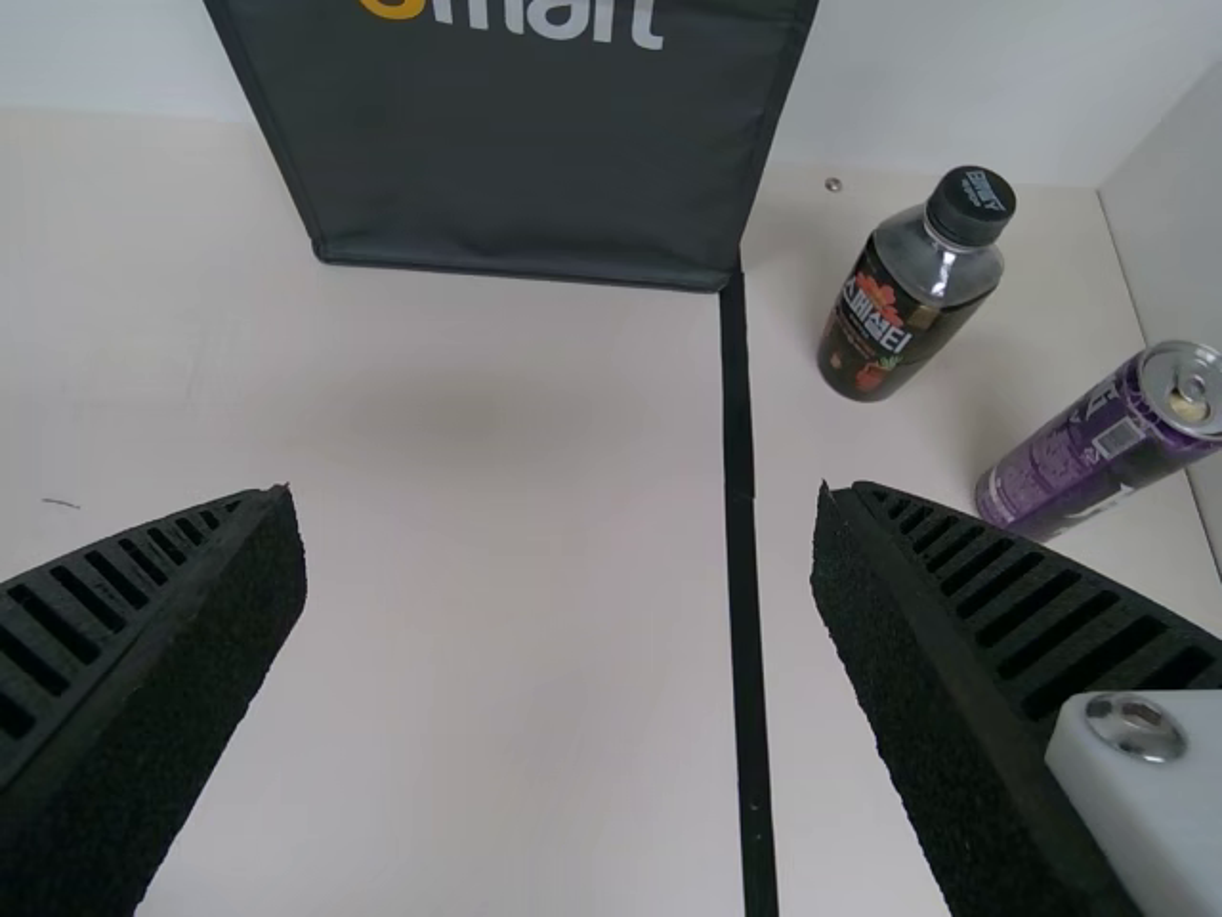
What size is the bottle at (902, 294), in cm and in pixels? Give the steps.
True size: about 16.3 cm
Edge pixels: (826, 380), (1003, 182)
Size in the image = sqrt((1003 - 826)^2 + (380 - 182)^2) = 266 px
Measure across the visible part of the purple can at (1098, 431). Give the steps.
True size: about 5.6 cm
Edge pixels: (1081, 397), (1131, 494)
Size in the image = sqrt((1131 - 1081)^2 + (494 - 397)^2) = 109 px
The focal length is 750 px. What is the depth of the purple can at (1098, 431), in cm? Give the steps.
Distance from the camera = focal length * true size / size in the image = 750 * 5.6 / 109 = 38.5 cm
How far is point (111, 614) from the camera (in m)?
0.081
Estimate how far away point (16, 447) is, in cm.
45.3
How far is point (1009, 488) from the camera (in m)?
0.450
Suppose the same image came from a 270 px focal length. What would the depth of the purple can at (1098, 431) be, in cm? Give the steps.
Distance from the camera = focal length * true size / size in the image = 270 * 5.6 / 109 = 13.9 cm
